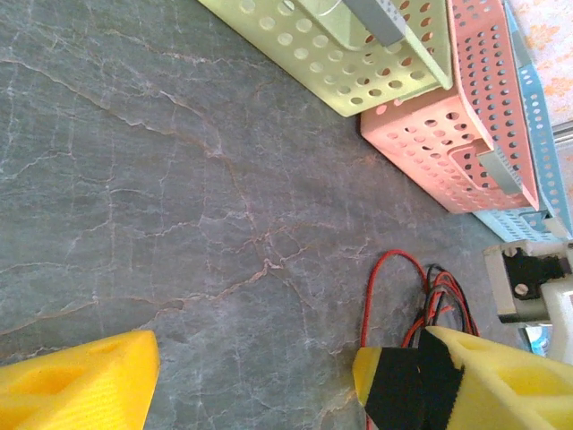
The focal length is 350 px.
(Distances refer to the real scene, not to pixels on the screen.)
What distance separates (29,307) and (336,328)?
0.547 feet

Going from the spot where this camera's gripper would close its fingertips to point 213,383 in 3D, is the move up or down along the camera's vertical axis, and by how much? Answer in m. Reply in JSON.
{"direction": "down", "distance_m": 0.042}

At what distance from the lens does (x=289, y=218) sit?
21.7 cm

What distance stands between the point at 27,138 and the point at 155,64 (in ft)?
0.23

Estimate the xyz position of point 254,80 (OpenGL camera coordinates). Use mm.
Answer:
(-17, 84, -219)

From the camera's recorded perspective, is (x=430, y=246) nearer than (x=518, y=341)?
Yes

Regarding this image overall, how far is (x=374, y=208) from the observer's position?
289 mm

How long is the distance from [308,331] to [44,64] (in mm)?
182

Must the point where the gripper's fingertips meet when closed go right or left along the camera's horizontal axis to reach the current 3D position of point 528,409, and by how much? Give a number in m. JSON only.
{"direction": "right", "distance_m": 0.038}

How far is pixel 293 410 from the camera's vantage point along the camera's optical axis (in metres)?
0.19

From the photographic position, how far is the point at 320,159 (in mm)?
250

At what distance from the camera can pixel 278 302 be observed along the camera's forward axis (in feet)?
0.65

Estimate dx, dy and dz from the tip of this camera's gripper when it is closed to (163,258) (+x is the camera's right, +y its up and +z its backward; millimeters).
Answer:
(-54, 16, -62)

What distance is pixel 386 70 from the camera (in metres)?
0.22

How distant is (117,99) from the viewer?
6.08 inches

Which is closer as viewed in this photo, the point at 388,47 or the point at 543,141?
the point at 388,47

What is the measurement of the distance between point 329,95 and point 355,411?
21.5cm

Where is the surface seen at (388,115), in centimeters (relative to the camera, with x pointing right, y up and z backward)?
(8.1, 7.7, -26.9)

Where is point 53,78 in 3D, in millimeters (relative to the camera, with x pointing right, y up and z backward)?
(-91, 54, -138)

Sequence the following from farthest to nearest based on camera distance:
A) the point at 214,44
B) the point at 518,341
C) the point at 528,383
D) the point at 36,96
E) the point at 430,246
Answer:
1. the point at 518,341
2. the point at 430,246
3. the point at 214,44
4. the point at 36,96
5. the point at 528,383

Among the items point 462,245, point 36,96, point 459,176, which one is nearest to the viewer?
point 36,96

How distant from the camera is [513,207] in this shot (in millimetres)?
356

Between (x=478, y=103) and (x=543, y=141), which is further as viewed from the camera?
(x=543, y=141)

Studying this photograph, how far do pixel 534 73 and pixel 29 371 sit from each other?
2.390ft

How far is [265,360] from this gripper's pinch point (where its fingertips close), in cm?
9.8

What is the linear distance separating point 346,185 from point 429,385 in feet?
0.63

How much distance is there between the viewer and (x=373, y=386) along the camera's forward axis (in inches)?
7.65
